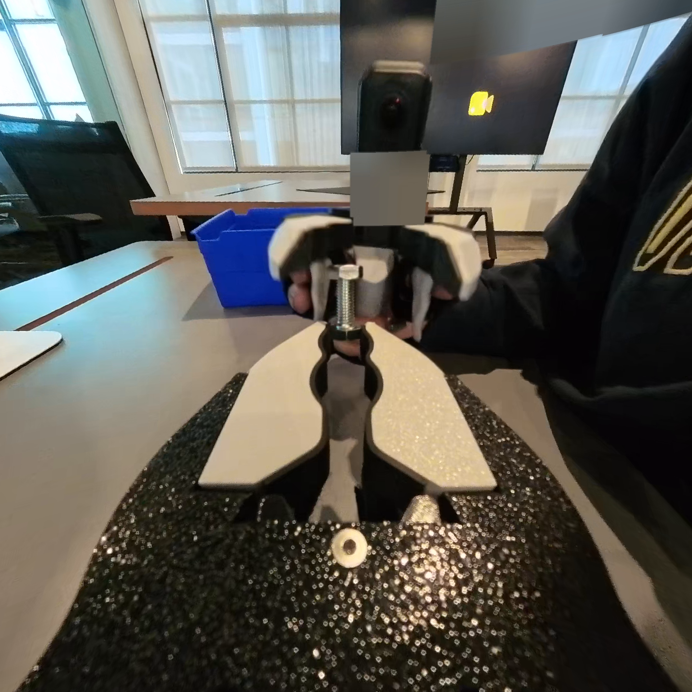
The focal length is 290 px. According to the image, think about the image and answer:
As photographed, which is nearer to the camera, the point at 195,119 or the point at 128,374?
the point at 128,374

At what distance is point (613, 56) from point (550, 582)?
5.067 meters

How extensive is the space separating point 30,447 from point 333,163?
13.775 feet

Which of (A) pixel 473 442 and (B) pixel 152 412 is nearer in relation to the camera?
(A) pixel 473 442

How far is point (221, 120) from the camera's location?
138.00 inches

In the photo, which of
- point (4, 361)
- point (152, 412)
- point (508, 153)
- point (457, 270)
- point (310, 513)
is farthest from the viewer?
point (508, 153)

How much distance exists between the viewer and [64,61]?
10.085ft

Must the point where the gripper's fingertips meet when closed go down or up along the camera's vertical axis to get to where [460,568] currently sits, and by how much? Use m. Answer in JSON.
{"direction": "down", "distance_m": 0.045}

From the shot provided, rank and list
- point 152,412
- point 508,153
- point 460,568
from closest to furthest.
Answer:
1. point 460,568
2. point 152,412
3. point 508,153

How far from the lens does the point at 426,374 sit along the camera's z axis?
9.6 centimetres

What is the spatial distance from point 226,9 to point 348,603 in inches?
187.54

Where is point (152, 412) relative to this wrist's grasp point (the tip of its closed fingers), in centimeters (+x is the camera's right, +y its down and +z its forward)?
(-15.8, 6.3, 9.3)

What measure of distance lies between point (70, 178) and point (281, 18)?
337.3 centimetres

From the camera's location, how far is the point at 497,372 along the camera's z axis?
0.280 m

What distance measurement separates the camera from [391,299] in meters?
0.199

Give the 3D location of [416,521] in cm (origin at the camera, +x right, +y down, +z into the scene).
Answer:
(1.4, 3.4, 5.6)

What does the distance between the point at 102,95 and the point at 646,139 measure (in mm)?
4847

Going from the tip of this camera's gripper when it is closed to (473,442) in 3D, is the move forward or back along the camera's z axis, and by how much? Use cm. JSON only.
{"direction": "back", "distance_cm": 7.1}

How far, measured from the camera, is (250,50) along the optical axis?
124.74 inches

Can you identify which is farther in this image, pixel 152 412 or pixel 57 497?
pixel 152 412

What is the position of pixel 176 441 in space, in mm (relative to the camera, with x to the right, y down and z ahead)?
(-42, 24, 72)

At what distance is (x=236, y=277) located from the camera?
382 mm

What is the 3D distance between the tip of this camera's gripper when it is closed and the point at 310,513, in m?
0.110

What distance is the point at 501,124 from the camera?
7.724ft

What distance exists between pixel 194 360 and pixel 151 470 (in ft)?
0.855

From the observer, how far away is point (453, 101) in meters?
2.285

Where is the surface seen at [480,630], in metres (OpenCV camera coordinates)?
(0.019, 0.040, 0.041)
